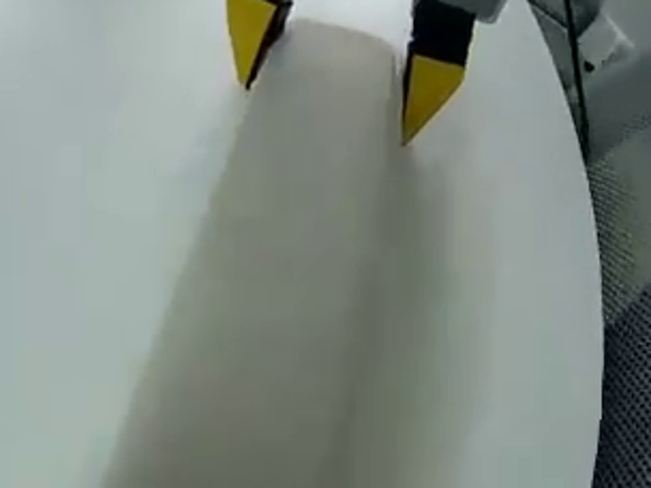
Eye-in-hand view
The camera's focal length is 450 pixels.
Measured from the camera, pixel <80, 157> is 160 millimeters away.
Between pixel <491, 369> and pixel <18, 315>, the one that lies farther from the camera is pixel <491, 369>.
The distance separating pixel <56, 75> and pixel <397, 5> is roughly 217 millimeters.
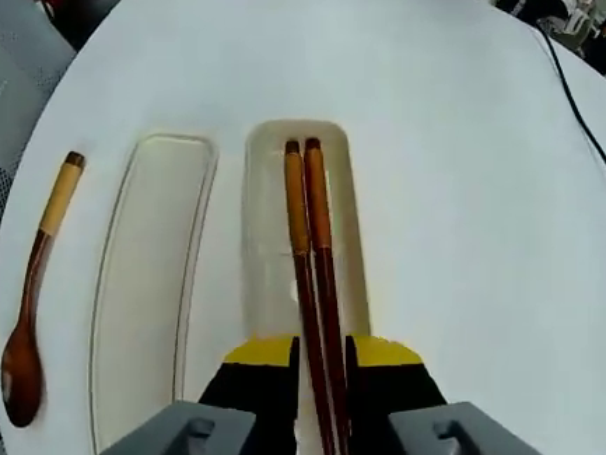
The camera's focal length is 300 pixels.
Measured from the camera, the chopsticks at <311, 284> is 140 millimeters away.
Between pixel <266, 244> and pixel <144, 3>, the one that lies farther from the camera is pixel <144, 3>.
The distance separating the chopsticks at <311, 284> and the white table at <469, 156> is roughly 146 millimeters.
